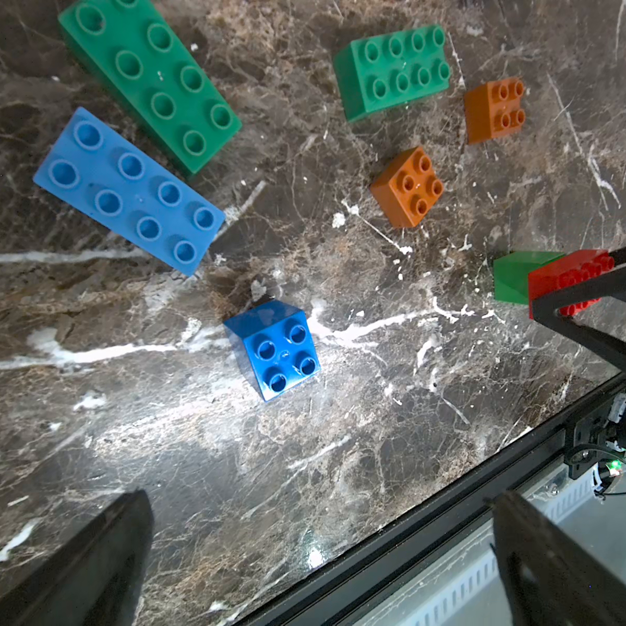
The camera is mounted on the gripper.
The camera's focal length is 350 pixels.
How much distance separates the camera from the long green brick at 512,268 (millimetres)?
271 millimeters
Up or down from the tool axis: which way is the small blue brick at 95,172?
up
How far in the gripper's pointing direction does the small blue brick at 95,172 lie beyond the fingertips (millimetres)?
80 millimeters
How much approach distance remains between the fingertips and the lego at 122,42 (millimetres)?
98 millimeters
